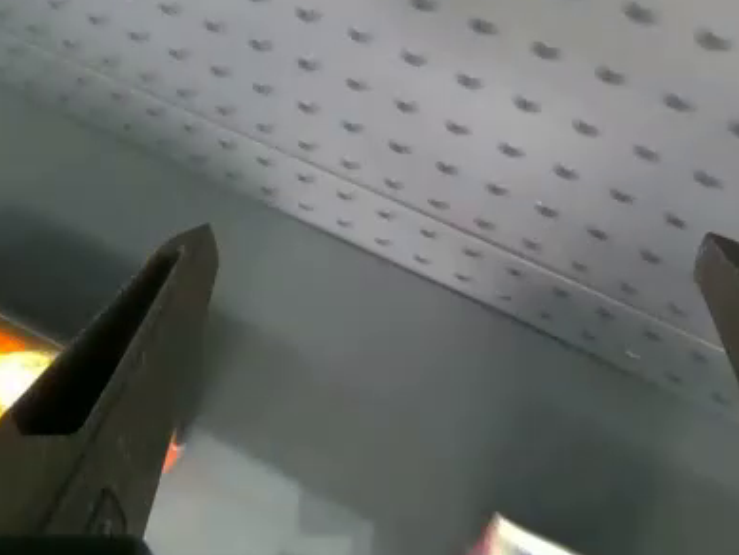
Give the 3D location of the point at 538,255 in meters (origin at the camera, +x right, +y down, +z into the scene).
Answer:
(0.092, -0.012, 0.329)

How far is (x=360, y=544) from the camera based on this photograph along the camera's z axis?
0.295m

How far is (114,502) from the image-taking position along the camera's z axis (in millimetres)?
85

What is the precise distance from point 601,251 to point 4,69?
0.406 metres

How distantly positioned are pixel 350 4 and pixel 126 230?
0.214 m

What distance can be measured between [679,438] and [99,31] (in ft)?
1.297

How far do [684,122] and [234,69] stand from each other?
0.226 meters

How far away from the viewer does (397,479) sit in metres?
0.314

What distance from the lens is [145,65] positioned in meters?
0.365

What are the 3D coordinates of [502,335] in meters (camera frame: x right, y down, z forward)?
(0.080, 0.035, 0.365)

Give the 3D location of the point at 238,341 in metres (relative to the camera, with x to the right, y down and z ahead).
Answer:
(-0.073, 0.036, 0.358)

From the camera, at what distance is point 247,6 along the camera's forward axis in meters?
0.300

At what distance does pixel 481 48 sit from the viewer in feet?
0.830

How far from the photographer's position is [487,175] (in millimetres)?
306

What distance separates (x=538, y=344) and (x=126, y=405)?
0.303m

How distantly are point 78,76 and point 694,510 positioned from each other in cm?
43.6

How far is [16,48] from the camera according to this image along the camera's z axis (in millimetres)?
408

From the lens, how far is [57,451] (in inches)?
3.06
